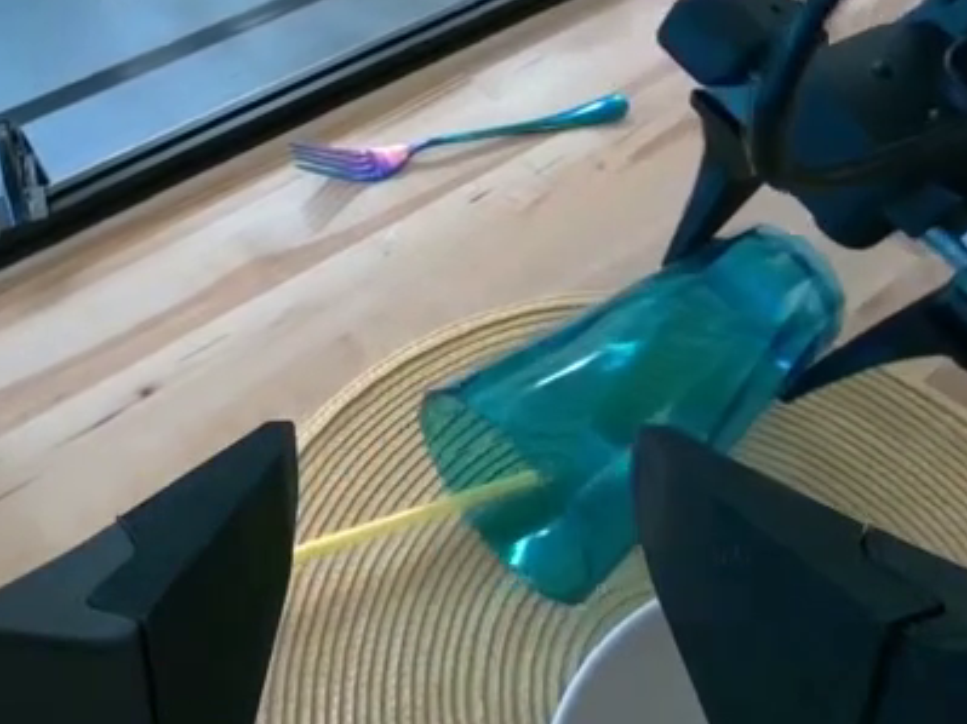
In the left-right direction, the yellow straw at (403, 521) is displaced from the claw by 1.2 centimeters left.
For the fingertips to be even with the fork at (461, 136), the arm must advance 38.2 centimeters.
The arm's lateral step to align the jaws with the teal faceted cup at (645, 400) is 7.4 centimeters right.
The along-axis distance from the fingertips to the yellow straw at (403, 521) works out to 18.7 centimeters.
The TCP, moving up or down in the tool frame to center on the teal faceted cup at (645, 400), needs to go 6.4 centimeters down.
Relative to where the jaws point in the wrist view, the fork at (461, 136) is 0.3 centimeters up.
